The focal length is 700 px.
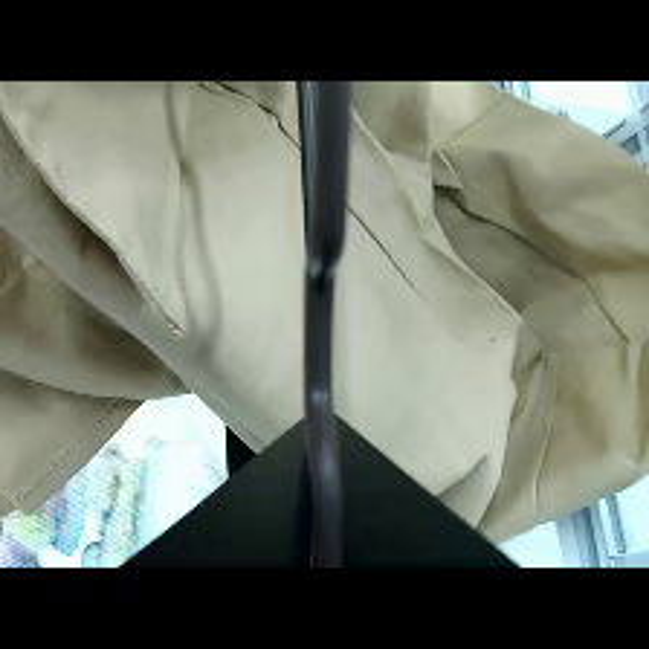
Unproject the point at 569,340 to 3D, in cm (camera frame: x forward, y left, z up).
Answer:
(33.1, -12.7, -0.2)

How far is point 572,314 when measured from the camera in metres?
0.334

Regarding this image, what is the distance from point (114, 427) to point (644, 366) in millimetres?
230

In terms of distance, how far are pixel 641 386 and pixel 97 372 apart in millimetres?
231

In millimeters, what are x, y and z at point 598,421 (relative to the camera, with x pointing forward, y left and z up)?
(305, -129, -38)

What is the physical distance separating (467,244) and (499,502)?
0.418 ft

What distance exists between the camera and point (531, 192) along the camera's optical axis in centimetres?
33.6

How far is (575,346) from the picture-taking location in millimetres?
328

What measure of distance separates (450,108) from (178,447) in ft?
0.675

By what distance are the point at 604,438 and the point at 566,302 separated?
0.071 m

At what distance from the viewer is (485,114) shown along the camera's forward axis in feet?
1.144

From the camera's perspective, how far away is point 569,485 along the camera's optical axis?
300 millimetres

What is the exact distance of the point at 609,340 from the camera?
0.320 metres

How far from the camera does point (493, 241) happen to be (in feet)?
1.159

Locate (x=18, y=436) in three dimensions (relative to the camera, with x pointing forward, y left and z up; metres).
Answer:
(0.265, 0.108, -0.038)

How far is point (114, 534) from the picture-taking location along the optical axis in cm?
28.0

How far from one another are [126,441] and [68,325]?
0.190 ft

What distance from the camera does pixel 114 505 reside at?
11.15 inches
